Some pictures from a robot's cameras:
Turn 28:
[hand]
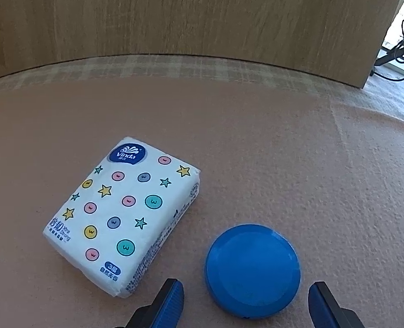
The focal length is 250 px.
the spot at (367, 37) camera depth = 22.7 centimetres
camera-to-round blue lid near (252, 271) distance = 11.4 centimetres
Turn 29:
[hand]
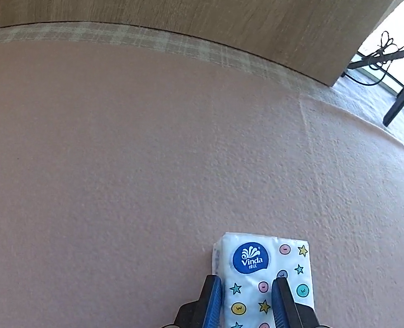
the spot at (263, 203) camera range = 17.1 centimetres
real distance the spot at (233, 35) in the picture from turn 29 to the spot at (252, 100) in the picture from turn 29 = 10.2 centimetres
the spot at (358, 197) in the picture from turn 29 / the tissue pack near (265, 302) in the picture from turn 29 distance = 15.9 centimetres
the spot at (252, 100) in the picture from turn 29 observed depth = 23.3 centimetres
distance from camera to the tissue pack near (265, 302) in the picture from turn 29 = 10.6 centimetres
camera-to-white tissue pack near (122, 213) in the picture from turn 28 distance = 11.3 centimetres
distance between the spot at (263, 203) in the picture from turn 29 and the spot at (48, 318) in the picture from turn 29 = 15.5 centimetres
